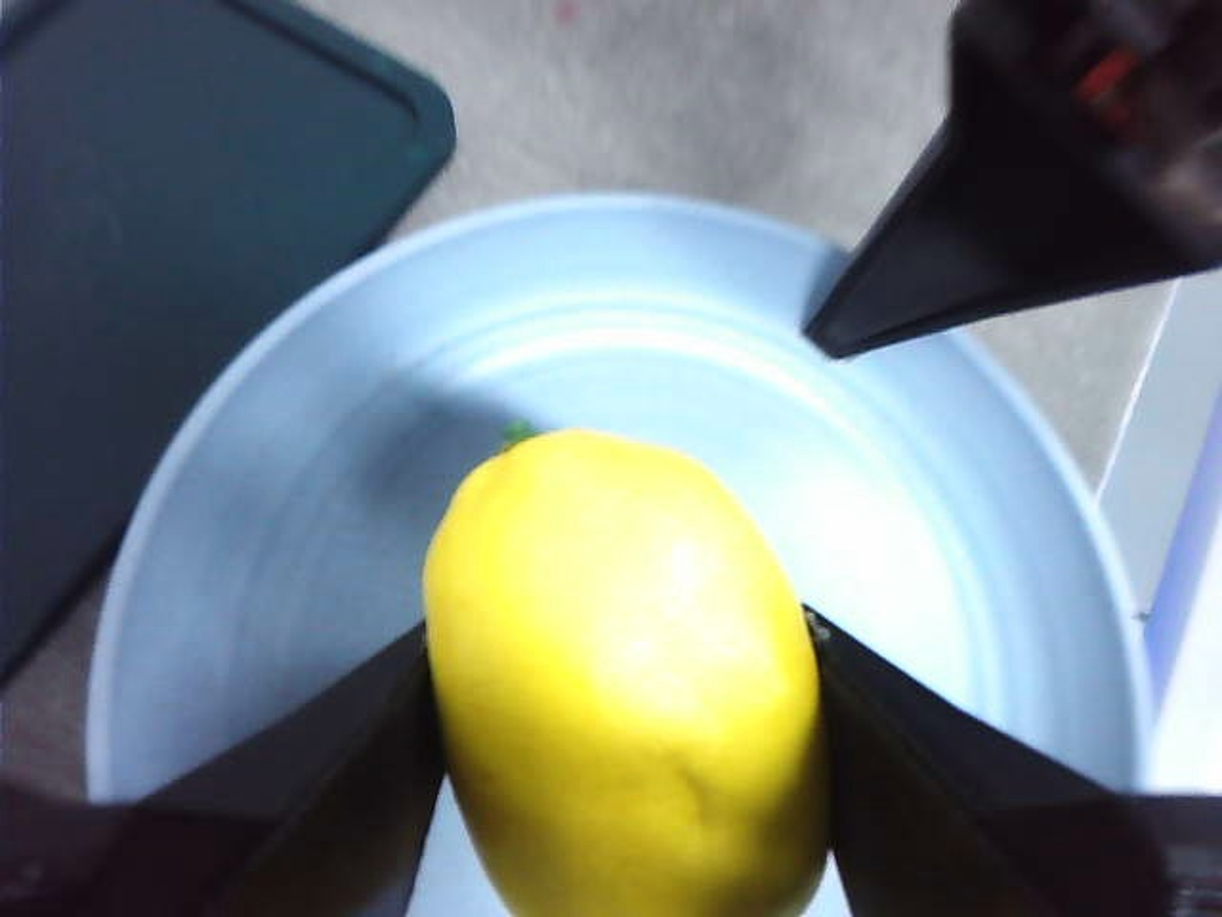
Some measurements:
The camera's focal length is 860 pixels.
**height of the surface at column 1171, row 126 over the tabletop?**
15.4 cm

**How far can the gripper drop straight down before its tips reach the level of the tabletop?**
12.3 cm

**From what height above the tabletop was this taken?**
25.6 cm

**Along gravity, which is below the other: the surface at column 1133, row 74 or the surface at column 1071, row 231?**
the surface at column 1071, row 231

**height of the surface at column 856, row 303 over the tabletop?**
7.5 cm

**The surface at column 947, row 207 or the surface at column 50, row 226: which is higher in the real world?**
the surface at column 947, row 207

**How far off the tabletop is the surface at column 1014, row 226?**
12.2 cm

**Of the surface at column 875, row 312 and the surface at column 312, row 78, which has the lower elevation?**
the surface at column 312, row 78

